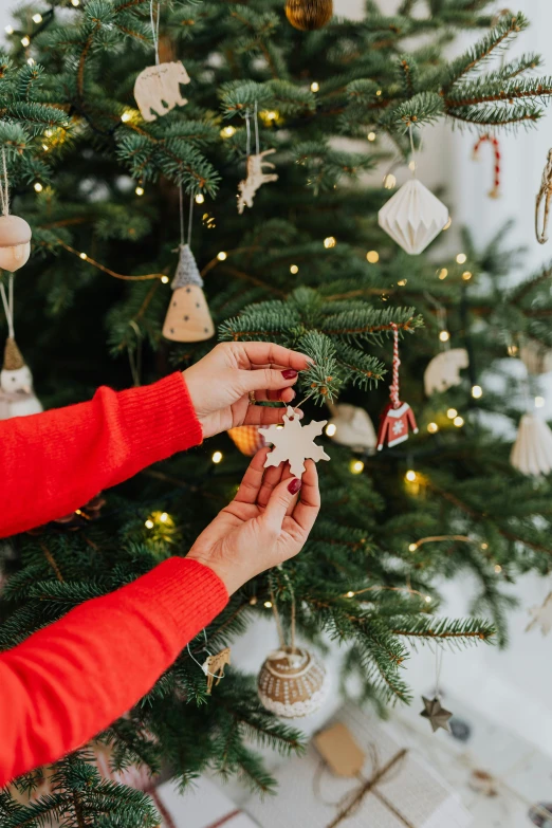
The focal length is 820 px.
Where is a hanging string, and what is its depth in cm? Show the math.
Position in the image: (396, 369)
Edges: (394, 323), (394, 407)
Apparent size = 407 - 323 = 84 px
Actual size ≈ 8.6 cm
Depth = focal length × actual size / apparent size = 820 × 8.6 / 84 = 84.0 cm
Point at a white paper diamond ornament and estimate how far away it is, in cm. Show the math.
Position in the image: (414, 217)
Edges: (407, 252), (420, 181)
Apparent size = √((420 - 407)² + (252 - 181)²) = 72 px
Actual size ≈ 7.5 cm
Depth = focal length × actual size / apparent size = 820 × 7.5 / 72 = 85.4 cm
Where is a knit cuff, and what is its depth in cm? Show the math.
Position in the image: (160, 419)
Edges: (157, 461), (161, 380)
Apparent size = √((161 - 157)² + (461 - 380)²) = 81 px
Actual size ≈ 7.8 cm
Depth = focal length × actual size / apparent size = 820 × 7.8 / 81 = 79.0 cm
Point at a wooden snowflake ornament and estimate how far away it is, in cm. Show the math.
Position in the image: (294, 442)
Edges: (265, 440), (323, 448)
Apparent size = √((323 - 265)² + (448 - 440)²) = 59 px
Actual size ≈ 5.4 cm
Depth = focal length × actual size / apparent size = 820 × 5.4 / 59 = 75.1 cm
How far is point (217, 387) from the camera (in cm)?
77.5
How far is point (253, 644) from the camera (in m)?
1.146
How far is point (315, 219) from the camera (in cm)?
114.0
